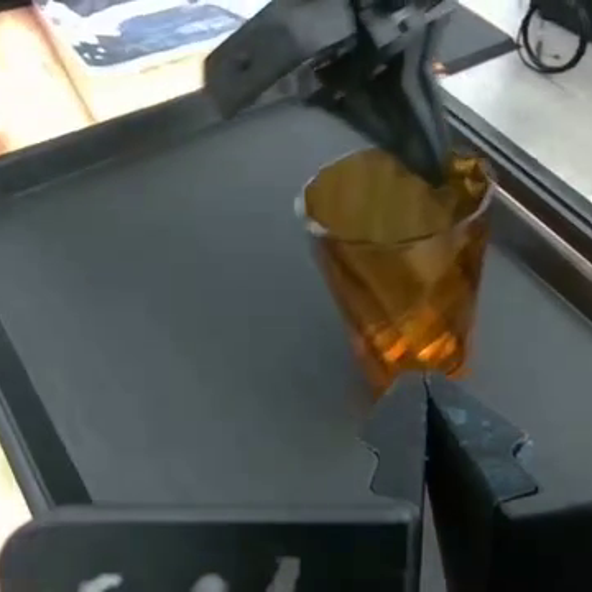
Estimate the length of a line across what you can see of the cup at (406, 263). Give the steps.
Actual size ≈ 8.0 cm
Edge pixels: (330, 284), (486, 242)
Apparent size = √((486 - 330)² + (284 - 242)²) = 162 px
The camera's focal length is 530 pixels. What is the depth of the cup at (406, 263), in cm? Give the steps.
Distance = focal length × actual size / apparent size = 530 × 8.0 / 162 = 26.2 cm
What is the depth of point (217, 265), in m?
0.381
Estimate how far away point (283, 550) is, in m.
0.035
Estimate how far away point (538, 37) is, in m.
2.375
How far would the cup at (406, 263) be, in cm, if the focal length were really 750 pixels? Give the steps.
Distance = focal length × actual size / apparent size = 750 × 8.0 / 162 = 37.0 cm
